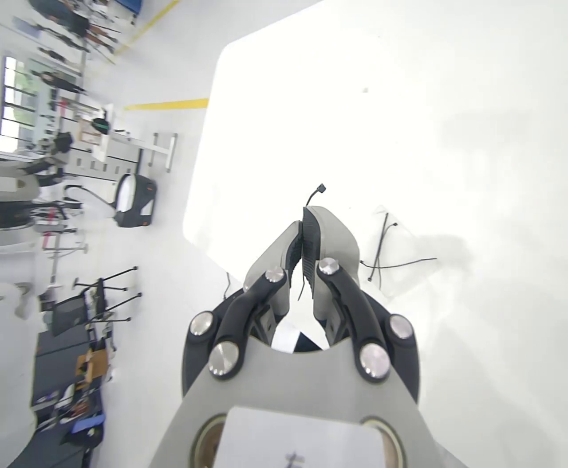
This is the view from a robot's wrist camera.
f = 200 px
I'm checking: point (348,102) further than 26in from the camera? -> No.
In this picture, how far from the camera is point (305,57)? Report lengths in inches. Number only. -> 15.1
Which lies at the greater depth: point (473,298) or point (151,384)? -> point (151,384)
Report the depth value at point (499,190). Report lengths in inches. Number only. -> 8.2
